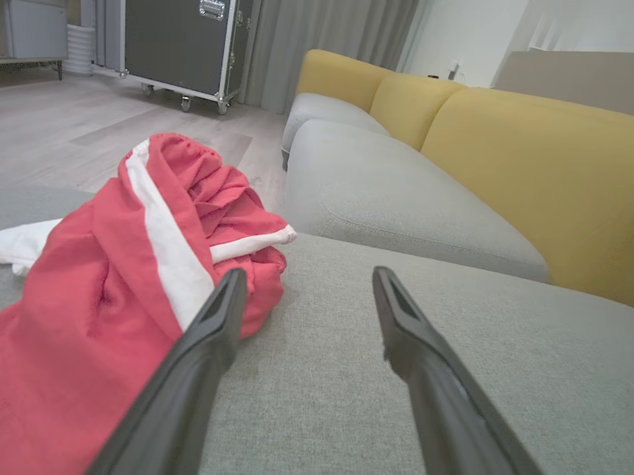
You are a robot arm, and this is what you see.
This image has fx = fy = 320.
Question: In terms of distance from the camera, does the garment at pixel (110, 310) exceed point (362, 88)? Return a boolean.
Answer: False

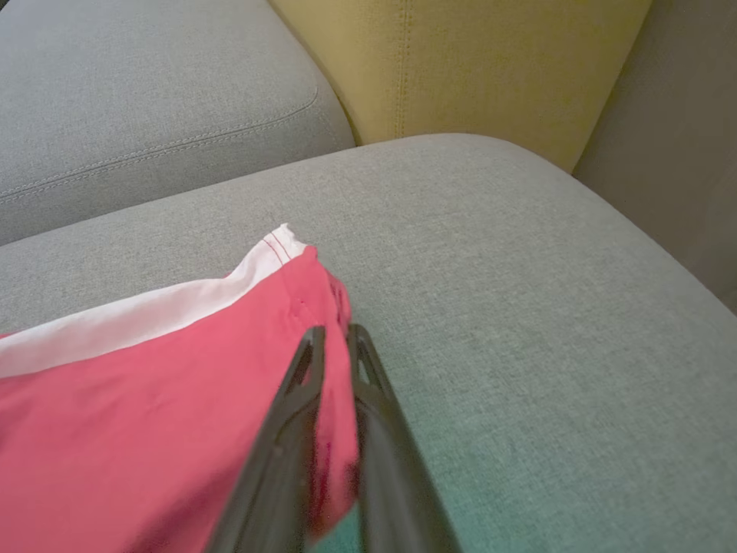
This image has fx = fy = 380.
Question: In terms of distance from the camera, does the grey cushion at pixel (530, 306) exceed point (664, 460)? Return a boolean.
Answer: True

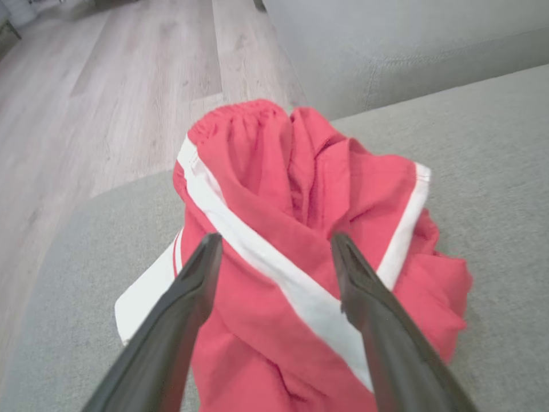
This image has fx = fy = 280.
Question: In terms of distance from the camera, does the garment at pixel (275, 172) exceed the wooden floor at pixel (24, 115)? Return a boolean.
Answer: False

